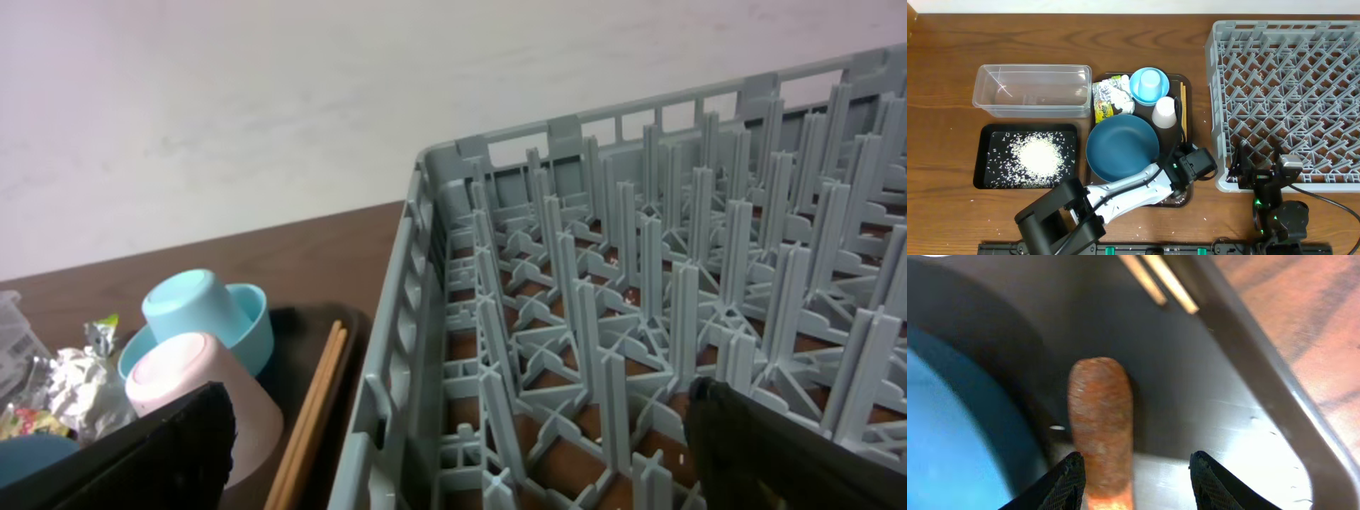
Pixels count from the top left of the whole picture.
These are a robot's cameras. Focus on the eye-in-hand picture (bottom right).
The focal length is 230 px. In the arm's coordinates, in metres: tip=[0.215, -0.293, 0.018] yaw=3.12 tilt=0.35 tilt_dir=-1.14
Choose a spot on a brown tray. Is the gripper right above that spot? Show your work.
Brown tray: at (1211, 397)
Spot straight below the gripper: (1140, 441)
Error right in the picture ≈ 0.033 m
Error up in the picture ≈ 0.025 m
Picture right, in the arm's axes = (cos(yaw), sin(yaw)) = (cos(3.12), sin(3.12)) = (-1.000, 0.022)
Picture up, in the arm's axes = (-sin(yaw), cos(yaw)) = (-0.022, -1.000)
Move = error right * picture right + error up * picture up = 0.033 * (-1.000, 0.022) + 0.025 * (-0.022, -1.000) = (-0.034, -0.024) m
Target = tip + move = (0.215, -0.293) + (-0.034, -0.024) = (0.181, -0.317) m
Distance to move = sqrt((-0.034)^2 + (-0.024)^2) = 0.042 m
Lined up (within 0.02 m)? 0.042 >= 0.02, so no
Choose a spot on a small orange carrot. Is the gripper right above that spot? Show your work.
Small orange carrot: at (1100, 418)
Spot straight below the gripper: (1140, 441)
Error right in the picture ≈ -0.013 m
Error up in the picture ≈ 0.020 m
Picture right, in the arm's axes = (cos(yaw), sin(yaw)) = (cos(3.12), sin(3.12)) = (-1.000, 0.022)
Picture up, in the arm's axes = (-sin(yaw), cos(yaw)) = (-0.022, -1.000)
Move = error right * picture right + error up * picture up = -0.013 * (-1.000, 0.022) + 0.020 * (-0.022, -1.000) = (0.013, -0.020) m
Target = tip + move = (0.215, -0.293) + (0.013, -0.020) = (0.228, -0.313) m
Distance to move = sqrt(0.013^2 + (-0.020)^2) = 0.024 m
Lined up (within 0.02 m)? 0.024 >= 0.02, so no
